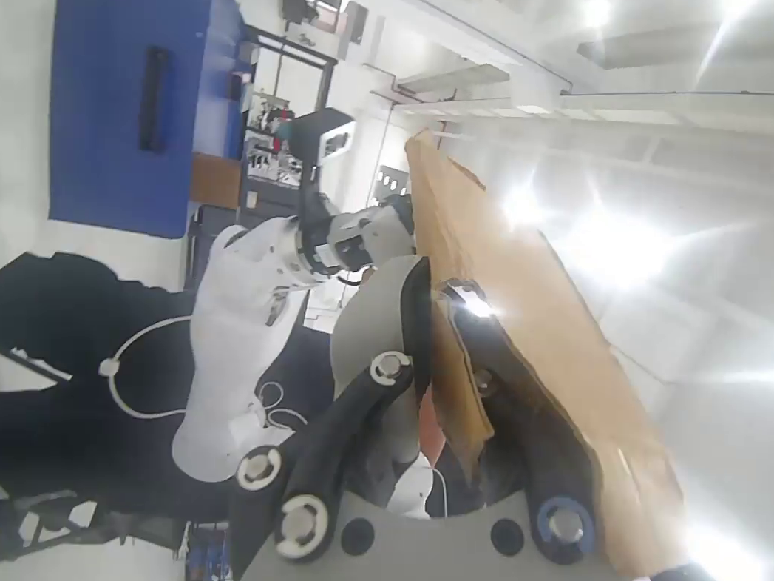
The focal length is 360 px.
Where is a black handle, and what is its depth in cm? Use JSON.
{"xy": [157, 56], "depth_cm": 44.2}
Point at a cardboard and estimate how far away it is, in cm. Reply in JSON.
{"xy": [630, 510], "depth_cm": 6.5}
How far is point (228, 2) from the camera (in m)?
0.563
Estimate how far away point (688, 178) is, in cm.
436.6
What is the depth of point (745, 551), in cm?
287.8
